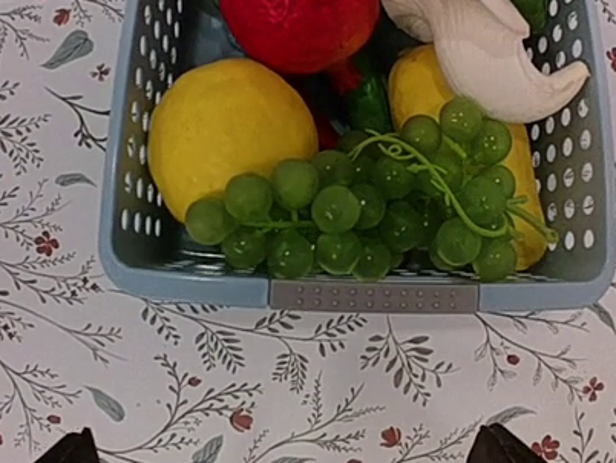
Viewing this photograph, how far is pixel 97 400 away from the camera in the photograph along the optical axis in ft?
0.85

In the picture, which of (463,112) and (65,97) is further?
(65,97)

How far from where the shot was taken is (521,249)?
0.23 m

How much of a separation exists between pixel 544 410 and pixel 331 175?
0.20 metres

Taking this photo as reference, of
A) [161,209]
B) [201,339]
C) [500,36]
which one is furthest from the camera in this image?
[201,339]

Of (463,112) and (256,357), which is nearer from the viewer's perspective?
(463,112)

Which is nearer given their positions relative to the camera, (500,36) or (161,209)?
(500,36)

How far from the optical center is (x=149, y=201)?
9.07 inches

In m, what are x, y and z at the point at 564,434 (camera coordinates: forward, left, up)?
(0.275, -0.155, -0.124)

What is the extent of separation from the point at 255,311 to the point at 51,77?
7.05 inches

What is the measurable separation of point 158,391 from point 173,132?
0.14m

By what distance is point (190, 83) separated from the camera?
203 millimetres

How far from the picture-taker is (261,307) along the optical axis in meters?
0.19

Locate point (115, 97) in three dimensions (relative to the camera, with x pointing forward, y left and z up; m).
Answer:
(0.187, 0.074, 0.051)

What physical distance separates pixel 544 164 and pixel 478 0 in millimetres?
104

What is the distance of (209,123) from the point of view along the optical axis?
0.20 m

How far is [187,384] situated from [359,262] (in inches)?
4.77

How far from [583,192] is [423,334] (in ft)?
0.37

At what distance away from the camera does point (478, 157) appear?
20.7 centimetres

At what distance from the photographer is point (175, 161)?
19.8 centimetres

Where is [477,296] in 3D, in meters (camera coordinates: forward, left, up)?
(0.190, -0.064, -0.025)

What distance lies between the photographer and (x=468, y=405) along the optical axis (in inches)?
10.73

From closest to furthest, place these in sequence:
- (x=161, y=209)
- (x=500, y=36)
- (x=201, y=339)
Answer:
(x=500, y=36) < (x=161, y=209) < (x=201, y=339)
